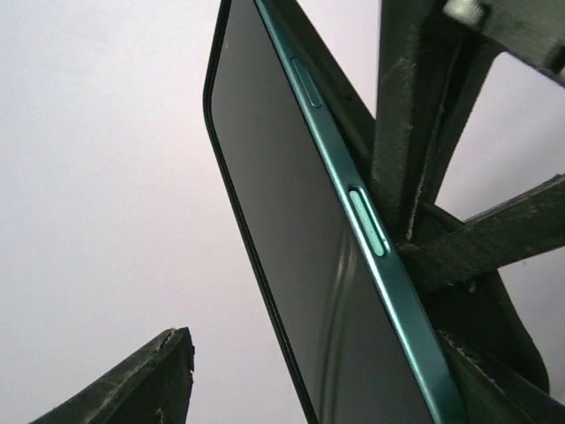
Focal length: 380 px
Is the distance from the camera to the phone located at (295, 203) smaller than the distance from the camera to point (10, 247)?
Yep.
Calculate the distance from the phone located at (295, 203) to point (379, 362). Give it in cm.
Looks like 5.4 centimetres.
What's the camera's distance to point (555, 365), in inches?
Looks like 16.0 inches.
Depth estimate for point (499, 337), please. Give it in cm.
It's roughly 8.5 centimetres from the lens.
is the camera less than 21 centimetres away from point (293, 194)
Yep.
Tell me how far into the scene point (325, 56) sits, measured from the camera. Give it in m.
Somewhere near 0.107 metres.
